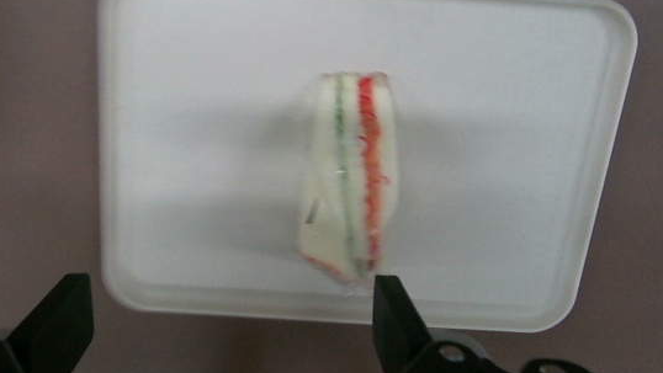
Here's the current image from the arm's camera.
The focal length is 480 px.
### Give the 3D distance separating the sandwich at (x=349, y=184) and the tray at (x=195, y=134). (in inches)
4.7 in or so.

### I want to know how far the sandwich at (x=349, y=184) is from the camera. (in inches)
12.8 in.

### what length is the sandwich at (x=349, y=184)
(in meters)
Probably 0.147 m.

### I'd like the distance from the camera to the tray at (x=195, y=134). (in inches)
I'd estimate 14.1 in.

